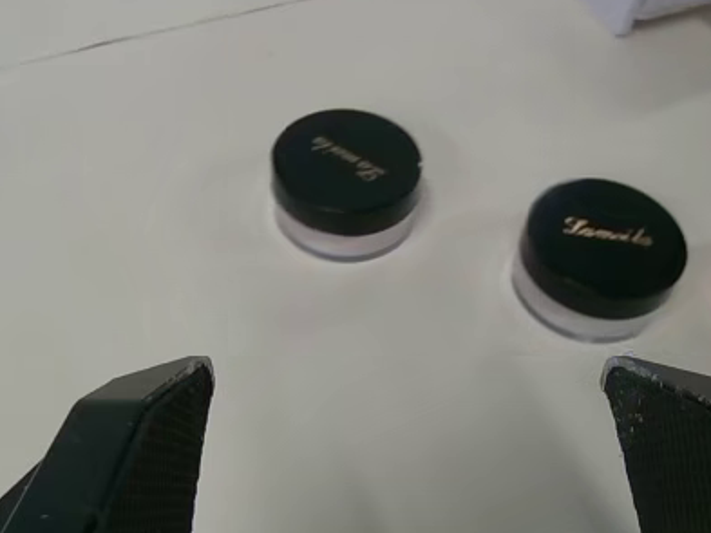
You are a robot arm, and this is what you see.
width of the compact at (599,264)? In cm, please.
To grasp the compact at (599,264), the gripper must open about 4.8 cm.

